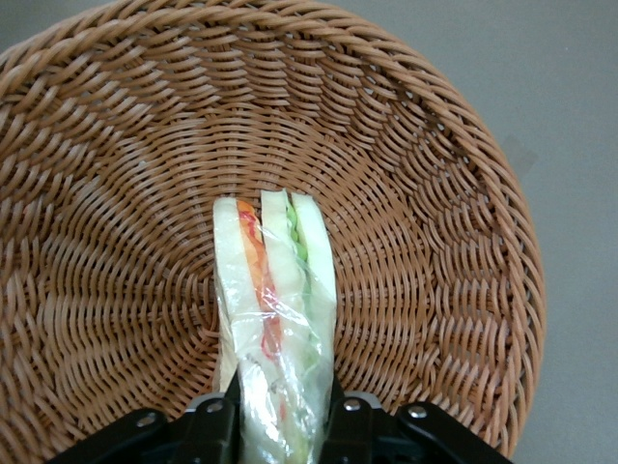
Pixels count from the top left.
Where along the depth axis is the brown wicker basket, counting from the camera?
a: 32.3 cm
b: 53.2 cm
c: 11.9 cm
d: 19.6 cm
d
